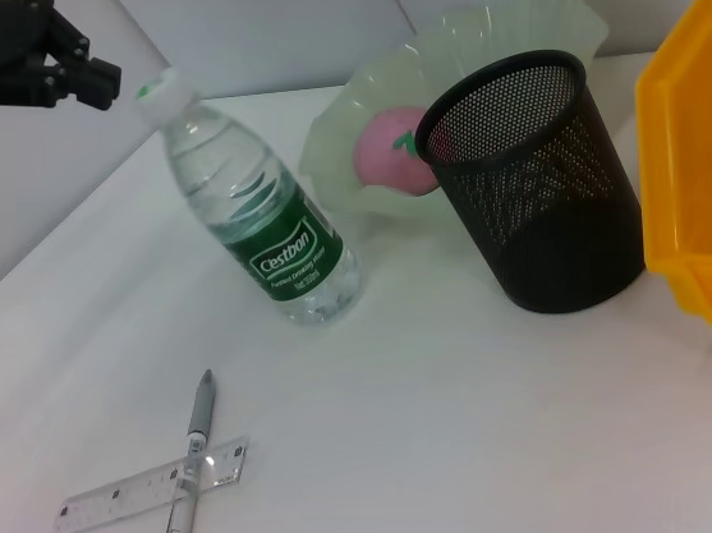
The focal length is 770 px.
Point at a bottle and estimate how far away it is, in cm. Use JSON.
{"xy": [242, 192], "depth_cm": 43.6}
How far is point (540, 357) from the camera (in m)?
0.374
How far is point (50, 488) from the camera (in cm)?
51.9
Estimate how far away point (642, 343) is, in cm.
34.8
